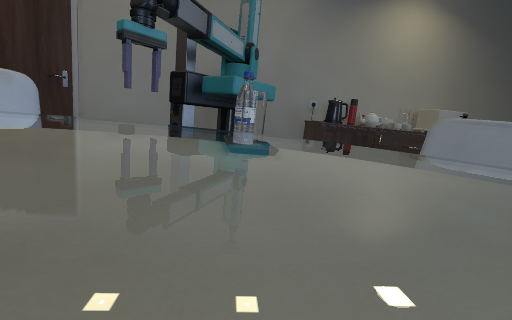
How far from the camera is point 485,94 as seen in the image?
2901mm

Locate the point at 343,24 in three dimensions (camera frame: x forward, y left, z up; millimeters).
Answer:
(2610, -886, 1373)

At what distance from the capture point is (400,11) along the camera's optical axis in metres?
2.642

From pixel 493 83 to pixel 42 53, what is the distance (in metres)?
4.672

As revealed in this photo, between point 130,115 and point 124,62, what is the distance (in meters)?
2.057

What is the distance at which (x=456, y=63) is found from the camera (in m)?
2.802

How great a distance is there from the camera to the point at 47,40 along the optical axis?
7.801ft

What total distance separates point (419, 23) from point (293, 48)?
135.8 cm

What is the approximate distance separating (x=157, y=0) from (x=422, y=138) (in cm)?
250.3

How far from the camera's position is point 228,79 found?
1.241m

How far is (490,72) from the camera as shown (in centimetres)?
285.9

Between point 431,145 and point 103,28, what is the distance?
2786 mm

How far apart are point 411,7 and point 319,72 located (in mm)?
1146

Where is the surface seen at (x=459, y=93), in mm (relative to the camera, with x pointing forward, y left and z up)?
(2868, -2265, 740)

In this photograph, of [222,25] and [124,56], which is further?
[222,25]

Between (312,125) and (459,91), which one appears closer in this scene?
(312,125)

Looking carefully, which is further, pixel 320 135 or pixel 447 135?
pixel 320 135

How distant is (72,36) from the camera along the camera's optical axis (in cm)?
238.0

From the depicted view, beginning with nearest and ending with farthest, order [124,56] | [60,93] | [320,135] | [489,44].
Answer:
[124,56] → [320,135] → [60,93] → [489,44]

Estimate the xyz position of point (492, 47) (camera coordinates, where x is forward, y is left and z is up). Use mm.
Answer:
(2809, -2578, 1226)

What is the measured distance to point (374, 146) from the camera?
7.824ft

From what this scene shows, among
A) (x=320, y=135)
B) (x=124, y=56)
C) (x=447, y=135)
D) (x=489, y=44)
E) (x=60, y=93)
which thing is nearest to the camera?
(x=124, y=56)

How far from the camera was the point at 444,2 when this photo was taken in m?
2.670
